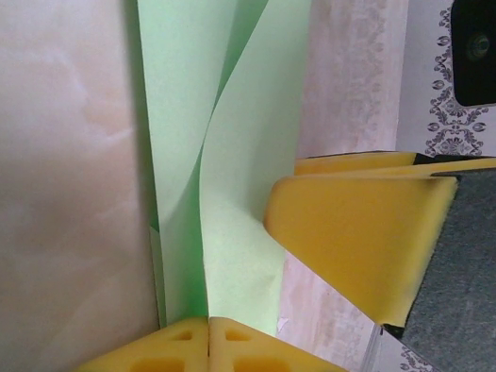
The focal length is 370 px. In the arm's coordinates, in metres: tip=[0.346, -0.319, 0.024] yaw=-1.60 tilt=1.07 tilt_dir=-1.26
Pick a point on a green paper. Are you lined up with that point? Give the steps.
Green paper: pixel (254, 125)
Where the gripper would land, going straight down: (174, 326)
Error right in the picture ≈ 0.020 m
Error up in the picture ≈ 0.054 m
Picture right, in the arm's axes = (cos(yaw), sin(yaw)) = (cos(-1.60), sin(-1.60)) = (-0.029, -1.000)
Picture up, in the arm's axes = (-sin(yaw), cos(yaw)) = (1.000, -0.029)
Move = error right · picture right + error up · picture up = 0.020 · (-0.029, -1.000) + 0.054 · (1.000, -0.029) = (0.053, -0.022) m
New position = tip + move = (0.346, -0.319) + (0.053, -0.022) = (0.399, -0.341) m
Distance to move = √(0.053² + (-0.022)²) = 0.057 m
Lined up (within 0.02 m)? 0.057 ≥ 0.02, so no
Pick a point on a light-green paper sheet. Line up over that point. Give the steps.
Light-green paper sheet: pixel (224, 42)
Where the gripper would land, going straight down: (174, 326)
Error right in the picture ≈ 0.009 m
Error up in the picture ≈ 0.073 m
Picture right, in the arm's axes = (cos(yaw), sin(yaw)) = (cos(-1.60), sin(-1.60)) = (-0.029, -1.000)
Picture up, in the arm's axes = (-sin(yaw), cos(yaw)) = (1.000, -0.029)
Move = error right · picture right + error up · picture up = 0.009 · (-0.029, -1.000) + 0.073 · (1.000, -0.029) = (0.073, -0.011) m
New position = tip + move = (0.346, -0.319) + (0.073, -0.011) = (0.419, -0.330) m
Distance to move = √(0.073² + (-0.011)²) = 0.074 m
Lined up before moving (within 0.02 m)? 0.074 ≥ 0.02, so no
